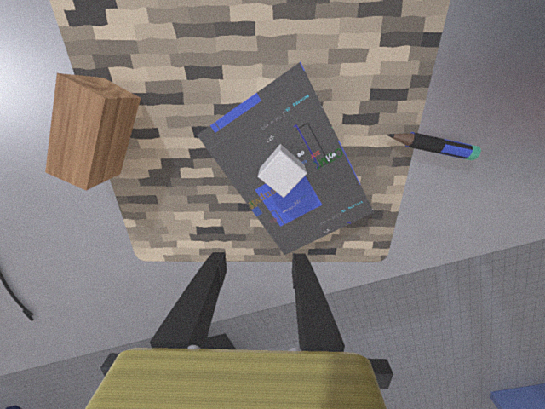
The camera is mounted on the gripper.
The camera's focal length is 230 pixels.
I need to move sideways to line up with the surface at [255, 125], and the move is 0.012 m to the left.
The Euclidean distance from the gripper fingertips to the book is 0.155 m.
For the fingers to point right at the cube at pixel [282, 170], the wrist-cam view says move up.
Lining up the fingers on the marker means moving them 0.185 m to the right and 0.047 m up.
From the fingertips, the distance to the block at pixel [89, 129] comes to 0.203 m.
